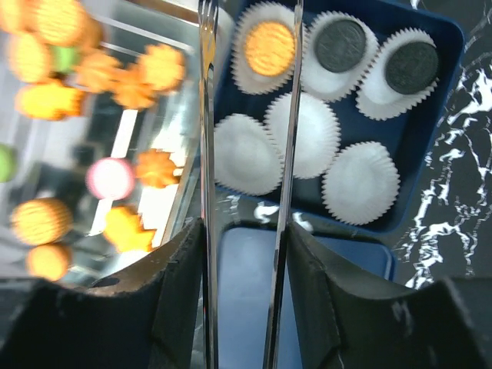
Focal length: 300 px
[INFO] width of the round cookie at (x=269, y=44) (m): 0.046
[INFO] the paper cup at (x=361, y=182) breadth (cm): 7.4
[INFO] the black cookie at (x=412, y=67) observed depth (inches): 10.5
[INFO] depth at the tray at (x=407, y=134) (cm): 29.3
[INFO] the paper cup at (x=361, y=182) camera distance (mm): 302
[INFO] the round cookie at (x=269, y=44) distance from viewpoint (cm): 27.5
